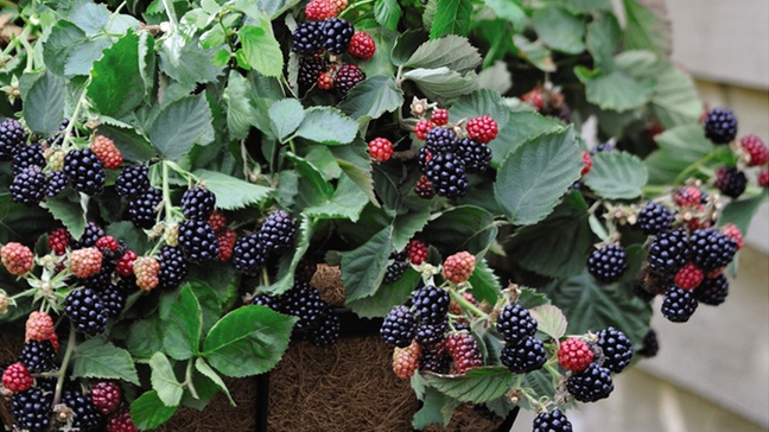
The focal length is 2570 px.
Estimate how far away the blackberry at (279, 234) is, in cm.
142.0
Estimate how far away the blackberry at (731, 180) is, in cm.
166.5
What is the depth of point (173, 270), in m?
1.420
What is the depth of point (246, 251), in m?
1.421
